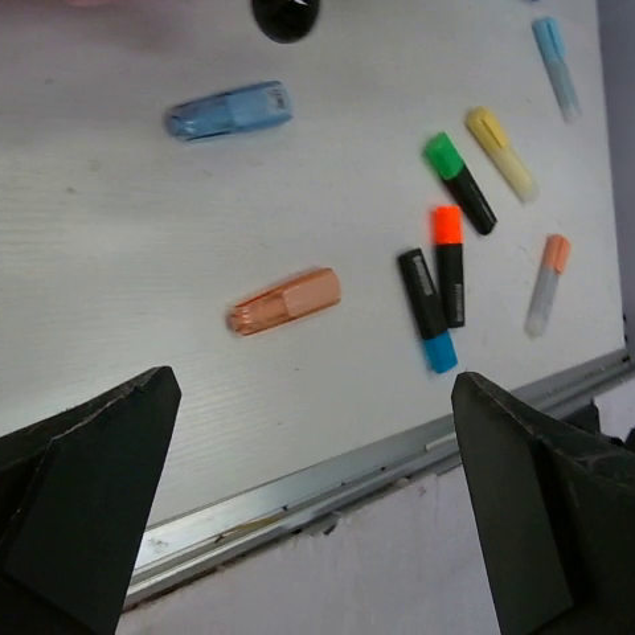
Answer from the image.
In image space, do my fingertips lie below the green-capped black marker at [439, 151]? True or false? True
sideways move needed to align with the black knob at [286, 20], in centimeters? Left: 1.5 cm
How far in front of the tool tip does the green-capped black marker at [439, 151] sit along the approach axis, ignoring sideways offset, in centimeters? 30.9 cm
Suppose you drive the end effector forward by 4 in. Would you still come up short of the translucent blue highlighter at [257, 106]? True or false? True
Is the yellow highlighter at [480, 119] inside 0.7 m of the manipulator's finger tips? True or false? True
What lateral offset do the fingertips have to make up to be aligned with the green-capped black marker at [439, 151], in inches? Right: 3.7 in
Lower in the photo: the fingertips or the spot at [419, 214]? The fingertips
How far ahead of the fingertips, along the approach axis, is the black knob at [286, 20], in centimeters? 15.5 cm
